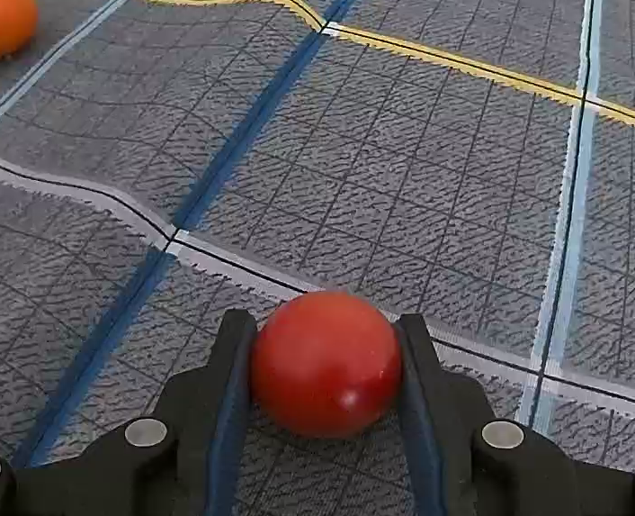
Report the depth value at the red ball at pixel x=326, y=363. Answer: about 0.103 m
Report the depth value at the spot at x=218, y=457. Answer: about 0.082 m
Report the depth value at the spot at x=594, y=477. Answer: about 0.076 m
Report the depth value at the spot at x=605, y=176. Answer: about 0.161 m
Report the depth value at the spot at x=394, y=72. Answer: about 0.188 m
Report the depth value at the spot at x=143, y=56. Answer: about 0.194 m
